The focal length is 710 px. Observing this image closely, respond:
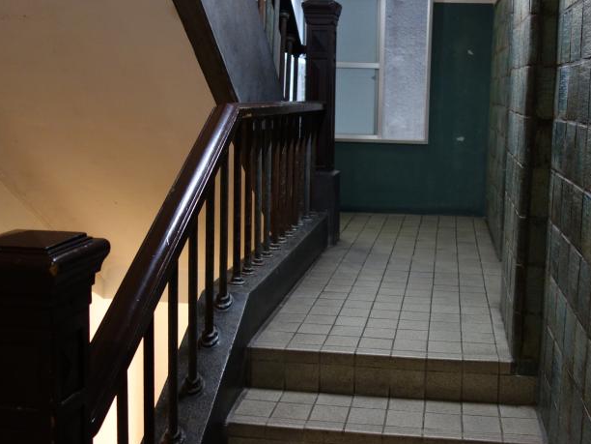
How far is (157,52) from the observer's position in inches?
125

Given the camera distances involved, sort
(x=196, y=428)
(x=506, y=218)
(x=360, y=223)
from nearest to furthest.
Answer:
1. (x=196, y=428)
2. (x=506, y=218)
3. (x=360, y=223)

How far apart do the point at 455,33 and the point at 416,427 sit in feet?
13.7

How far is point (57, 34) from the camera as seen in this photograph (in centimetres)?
315

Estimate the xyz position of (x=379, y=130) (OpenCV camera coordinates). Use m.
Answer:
(0.75, -0.82, 6.29)

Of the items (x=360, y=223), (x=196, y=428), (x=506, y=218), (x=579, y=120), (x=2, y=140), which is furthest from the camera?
(x=360, y=223)

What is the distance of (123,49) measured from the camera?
318 cm

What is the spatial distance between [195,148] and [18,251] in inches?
42.1

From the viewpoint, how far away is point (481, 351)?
9.26ft

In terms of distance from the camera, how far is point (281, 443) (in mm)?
2564

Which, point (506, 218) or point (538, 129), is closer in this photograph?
point (538, 129)

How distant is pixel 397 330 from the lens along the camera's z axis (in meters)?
3.08

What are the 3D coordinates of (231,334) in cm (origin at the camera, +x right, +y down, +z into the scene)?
(-23, 41, 268)

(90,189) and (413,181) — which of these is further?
(413,181)

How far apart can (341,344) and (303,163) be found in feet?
5.07

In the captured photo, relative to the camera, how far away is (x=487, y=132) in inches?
236

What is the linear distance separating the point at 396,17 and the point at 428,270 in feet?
9.54

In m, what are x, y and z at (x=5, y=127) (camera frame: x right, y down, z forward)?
(-1.50, -0.50, 3.86)

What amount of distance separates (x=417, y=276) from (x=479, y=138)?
7.98 feet

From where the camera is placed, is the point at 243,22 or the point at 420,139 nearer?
the point at 243,22

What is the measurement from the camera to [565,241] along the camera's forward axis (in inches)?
84.0

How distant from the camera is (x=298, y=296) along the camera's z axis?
138 inches

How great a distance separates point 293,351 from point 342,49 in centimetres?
414
